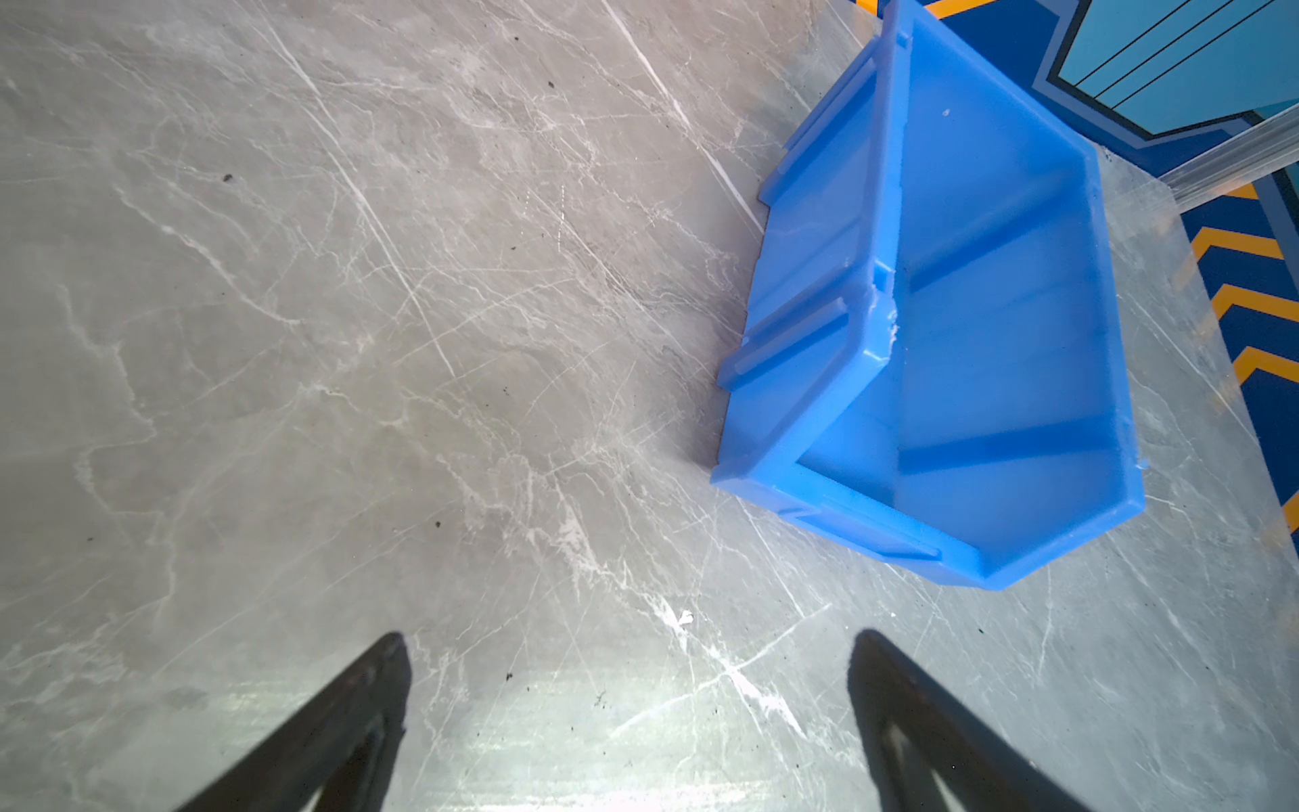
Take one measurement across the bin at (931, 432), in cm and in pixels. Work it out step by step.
Real size ≈ 24.9 cm
Opposite edges: (903, 566), (1011, 82)
Apparent size = √((1011 − 903)² + (566 − 82)²) = 496 px
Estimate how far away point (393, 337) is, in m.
0.210
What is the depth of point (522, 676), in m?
0.194
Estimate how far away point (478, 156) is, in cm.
24.8
